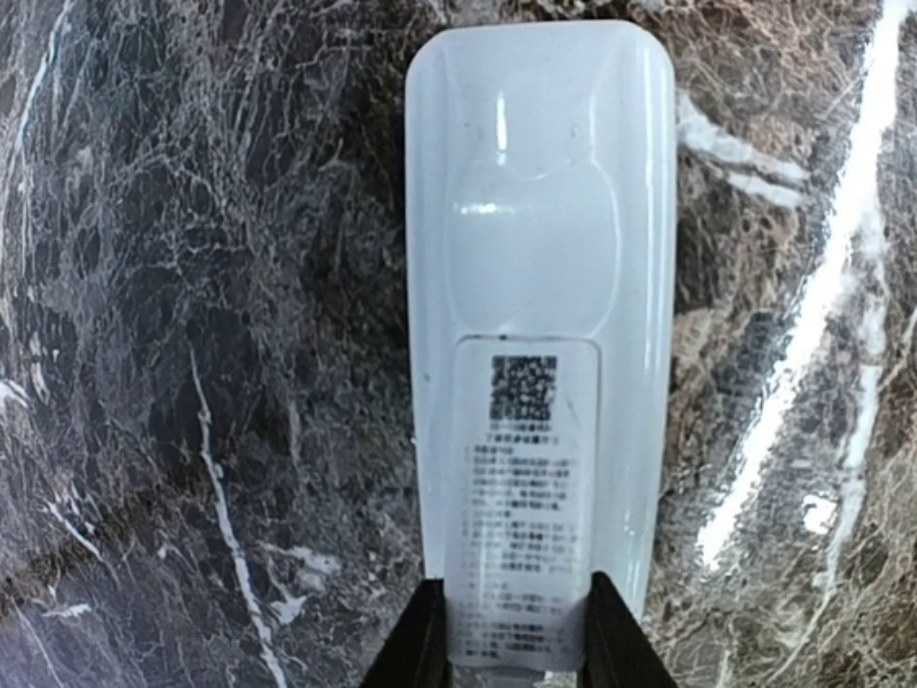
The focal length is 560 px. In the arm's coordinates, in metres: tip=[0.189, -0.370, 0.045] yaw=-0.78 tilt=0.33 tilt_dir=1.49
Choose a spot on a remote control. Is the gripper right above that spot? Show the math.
Remote control: pixel (541, 235)
Where the gripper would land: (516, 598)
Error right in the image: about 0.004 m
Error up in the image: about 0.064 m
Image right, in the arm's axes = (cos(yaw), sin(yaw)) = (cos(-0.78), sin(-0.78)) = (0.711, -0.703)
Image up, in the arm's axes = (-sin(yaw), cos(yaw)) = (0.703, 0.711)
Move = error right * image right + error up * image up = 0.004 * (0.711, -0.703) + 0.064 * (0.703, 0.711) = (0.048, 0.043) m
Goal = tip + move = (0.189, -0.370) + (0.048, 0.043) = (0.237, -0.327) m
Length of the move = sqrt(0.048^2 + 0.043^2) = 0.064 m
Lined up (within 0.02 m)? 0.064 >= 0.02, so no
